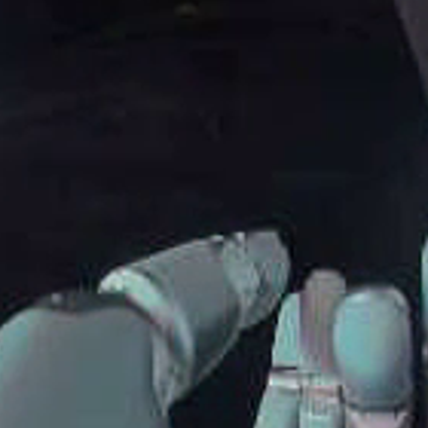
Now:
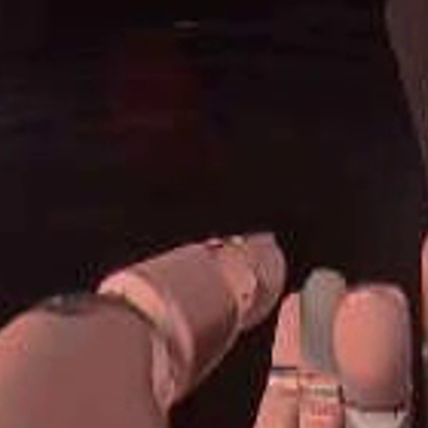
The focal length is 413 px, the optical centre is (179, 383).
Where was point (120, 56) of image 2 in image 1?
[120, 46]
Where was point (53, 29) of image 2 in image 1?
[51, 22]
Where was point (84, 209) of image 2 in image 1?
[86, 201]
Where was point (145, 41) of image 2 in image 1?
[144, 29]
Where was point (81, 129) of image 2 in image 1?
[81, 122]
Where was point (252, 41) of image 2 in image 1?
[254, 24]
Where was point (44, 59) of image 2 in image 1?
[43, 54]
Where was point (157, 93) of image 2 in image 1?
[158, 80]
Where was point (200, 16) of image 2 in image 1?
[200, 2]
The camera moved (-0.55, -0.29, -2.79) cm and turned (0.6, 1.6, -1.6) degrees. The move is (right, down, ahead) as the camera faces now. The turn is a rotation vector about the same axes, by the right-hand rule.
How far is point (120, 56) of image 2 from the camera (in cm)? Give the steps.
In image 1: (120, 46)
Lens distortion: too large to triangulate
Depth ≈ 118.3 cm
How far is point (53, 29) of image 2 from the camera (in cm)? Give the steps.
In image 1: (51, 22)
Lens distortion: too large to triangulate
Depth ≈ 125.2 cm
